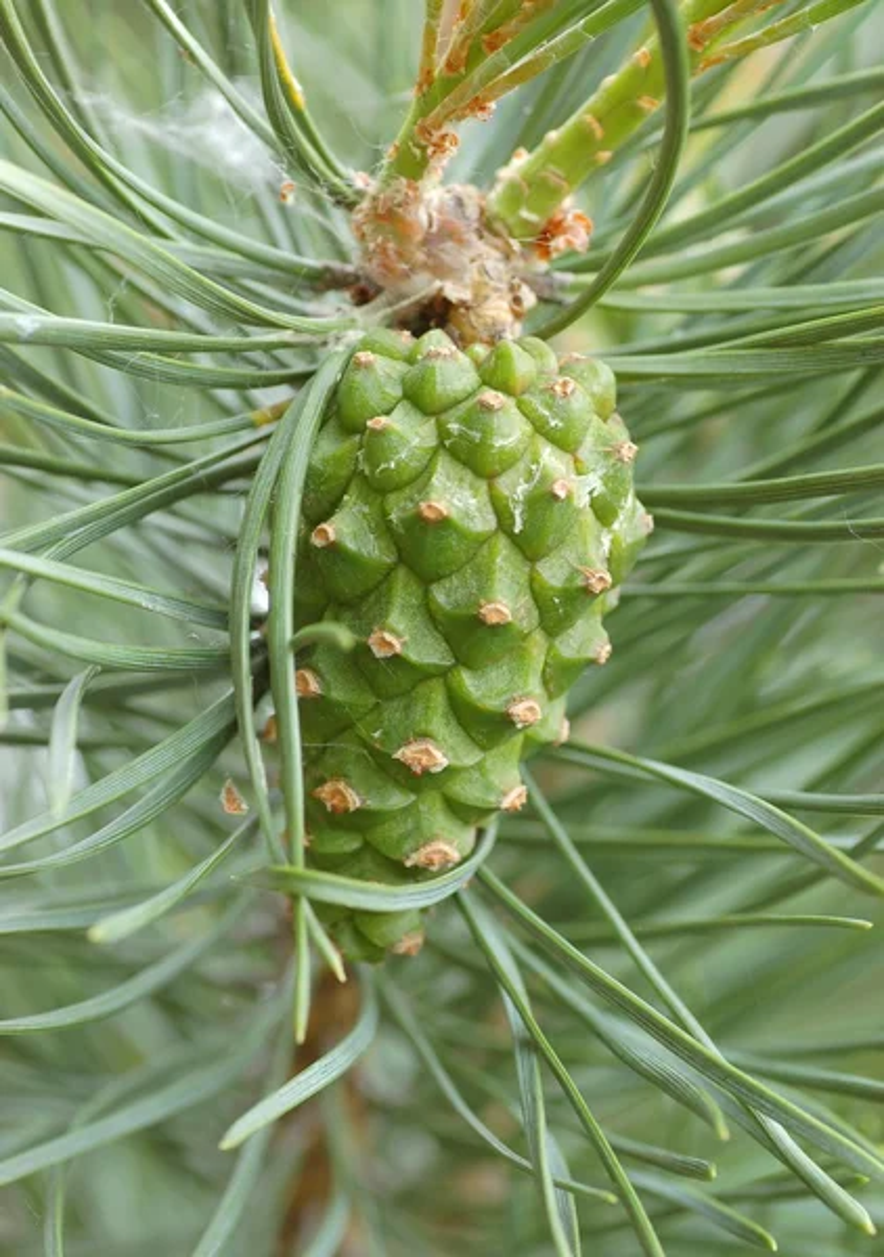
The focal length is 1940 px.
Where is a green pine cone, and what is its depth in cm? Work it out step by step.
Pixel: (447, 596)
Opposite edges: (365, 954), (510, 344)
Size in the image = sqrt((510 - 365)^2 + (954 - 344)^2) = 627 px
True size ≈ 4.0 cm
Distance from the camera = focal length * true size / size in the image = 1940 * 4.0 / 627 = 12.4 cm
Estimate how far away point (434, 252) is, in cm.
13.6
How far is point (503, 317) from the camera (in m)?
0.135
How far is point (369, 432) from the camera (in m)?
0.122
